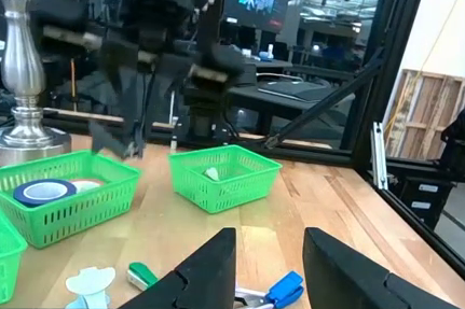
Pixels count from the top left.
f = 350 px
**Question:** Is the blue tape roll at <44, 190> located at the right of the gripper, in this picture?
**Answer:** No.

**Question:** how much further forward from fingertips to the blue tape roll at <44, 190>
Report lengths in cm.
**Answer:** About 27.9 cm.

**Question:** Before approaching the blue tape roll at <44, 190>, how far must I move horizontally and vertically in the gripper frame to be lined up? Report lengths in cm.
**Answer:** Left: 23.3 cm, down: 9.1 cm.

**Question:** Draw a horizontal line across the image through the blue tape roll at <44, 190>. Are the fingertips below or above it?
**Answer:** Below.

